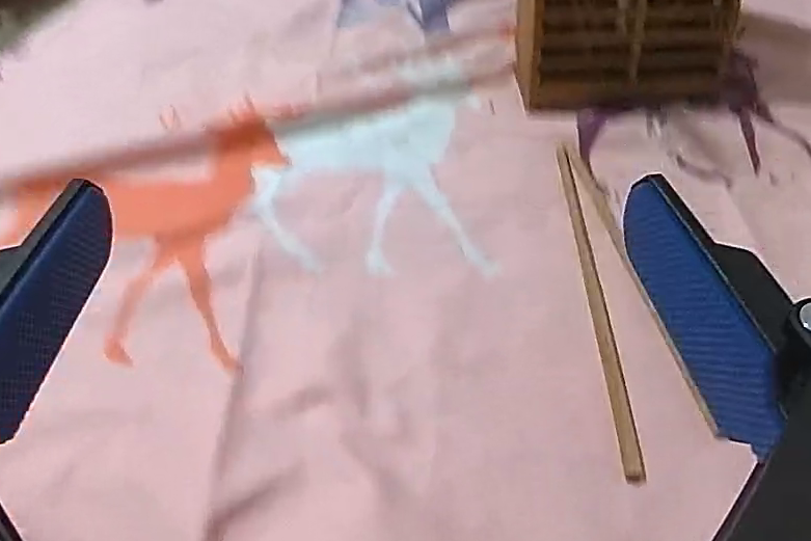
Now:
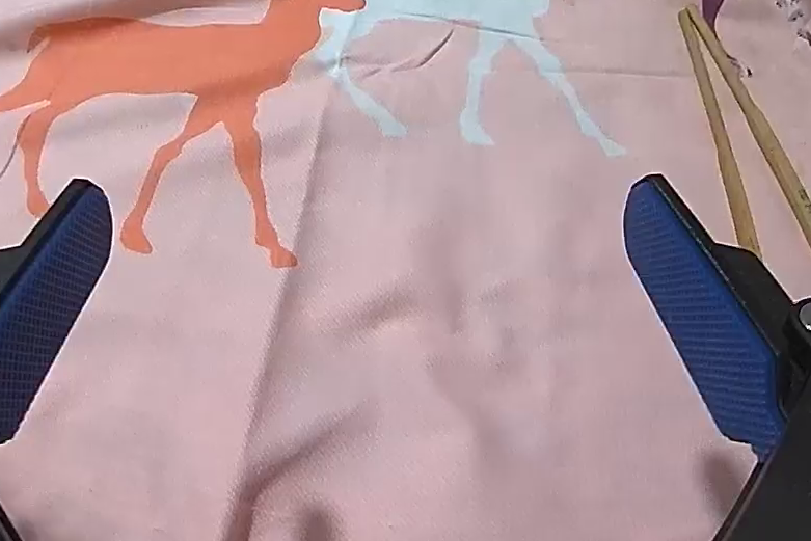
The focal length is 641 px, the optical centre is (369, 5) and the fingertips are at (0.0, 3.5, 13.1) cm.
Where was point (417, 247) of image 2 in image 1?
[334, 353]
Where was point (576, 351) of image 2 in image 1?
[456, 422]
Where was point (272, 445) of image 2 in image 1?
[229, 495]
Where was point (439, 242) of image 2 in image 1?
[351, 349]
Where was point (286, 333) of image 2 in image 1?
[236, 418]
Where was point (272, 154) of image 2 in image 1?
[219, 286]
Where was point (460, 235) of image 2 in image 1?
[367, 342]
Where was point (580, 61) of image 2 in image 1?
[468, 199]
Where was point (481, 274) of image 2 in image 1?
[383, 371]
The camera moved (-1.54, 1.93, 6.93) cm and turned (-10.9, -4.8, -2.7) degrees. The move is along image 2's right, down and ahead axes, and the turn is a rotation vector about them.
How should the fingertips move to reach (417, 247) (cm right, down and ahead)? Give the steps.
In image 1: (334, 353)
Lens distortion: too large to triangulate
Depth ≈ 19.9 cm
Right of the camera ≈ 1.6 cm
Down from the camera ≈ 7.9 cm
From the fingertips = (right, down, depth) - fingertips = (1.6, 7.9, 19.9) - (0.0, 3.5, 13.1) = (1.6, 4.4, 6.8) cm
Between the fingers? no
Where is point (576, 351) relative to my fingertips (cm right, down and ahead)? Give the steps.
In image 1: (456, 422)
Lens distortion: too large to triangulate
Depth ≈ 16.3 cm
Right of the camera ≈ 6.1 cm
Down from the camera ≈ 10.3 cm
From the fingertips = (right, down, depth) - fingertips = (6.1, 10.3, 16.3) - (0.0, 3.5, 13.1) = (6.1, 6.8, 3.2) cm
Between the fingers? no
